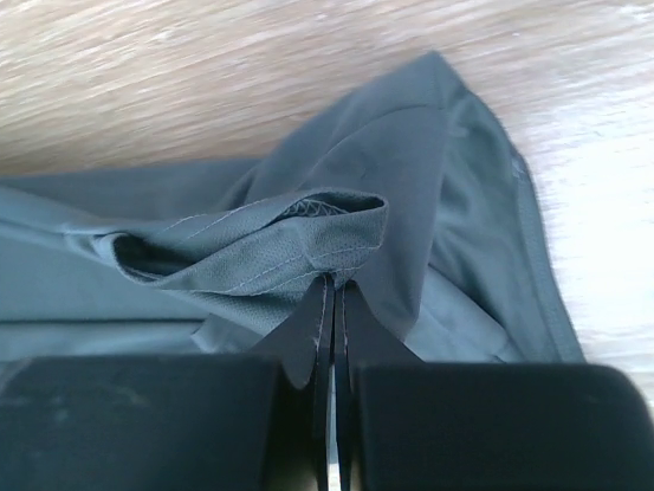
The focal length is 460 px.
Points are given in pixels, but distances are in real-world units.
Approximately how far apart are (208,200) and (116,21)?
0.414 feet

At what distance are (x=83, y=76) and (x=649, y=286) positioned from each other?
0.367 metres

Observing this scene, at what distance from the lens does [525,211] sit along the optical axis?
246 mm

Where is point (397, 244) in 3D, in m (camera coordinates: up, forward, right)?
(0.001, 0.236, 0.036)

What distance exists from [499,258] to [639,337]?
0.294 feet

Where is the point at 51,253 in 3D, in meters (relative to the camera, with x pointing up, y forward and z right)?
(-0.006, 0.350, -0.205)

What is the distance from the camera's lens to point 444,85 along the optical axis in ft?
0.783

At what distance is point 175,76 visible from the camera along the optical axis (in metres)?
0.288

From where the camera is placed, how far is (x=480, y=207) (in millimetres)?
250

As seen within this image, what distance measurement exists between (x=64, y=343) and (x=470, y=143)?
0.328 metres

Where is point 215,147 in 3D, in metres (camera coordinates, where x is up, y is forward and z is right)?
(0.062, 0.293, -0.070)

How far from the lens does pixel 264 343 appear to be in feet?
0.302

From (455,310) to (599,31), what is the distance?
0.160 meters

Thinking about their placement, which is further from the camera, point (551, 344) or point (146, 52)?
point (146, 52)

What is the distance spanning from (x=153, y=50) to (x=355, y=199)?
0.200 meters

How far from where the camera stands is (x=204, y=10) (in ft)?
0.889

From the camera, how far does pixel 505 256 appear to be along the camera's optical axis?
25.5 centimetres

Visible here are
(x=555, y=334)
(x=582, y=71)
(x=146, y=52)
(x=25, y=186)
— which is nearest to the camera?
(x=582, y=71)

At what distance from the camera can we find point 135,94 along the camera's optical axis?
29.9 centimetres

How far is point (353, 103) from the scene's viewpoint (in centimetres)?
25.4

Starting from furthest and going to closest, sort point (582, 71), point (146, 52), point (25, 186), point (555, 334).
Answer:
point (25, 186)
point (146, 52)
point (555, 334)
point (582, 71)

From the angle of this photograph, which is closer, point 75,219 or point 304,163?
point 304,163

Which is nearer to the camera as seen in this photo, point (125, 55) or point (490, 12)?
point (490, 12)
